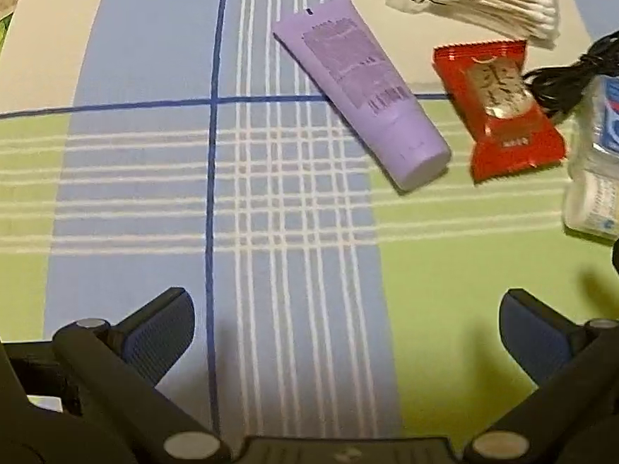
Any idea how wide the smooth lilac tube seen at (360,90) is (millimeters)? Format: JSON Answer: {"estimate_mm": 34}
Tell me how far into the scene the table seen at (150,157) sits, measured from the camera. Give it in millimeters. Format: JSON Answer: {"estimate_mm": 236}
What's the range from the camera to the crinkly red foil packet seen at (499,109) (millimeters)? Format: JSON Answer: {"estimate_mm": 239}
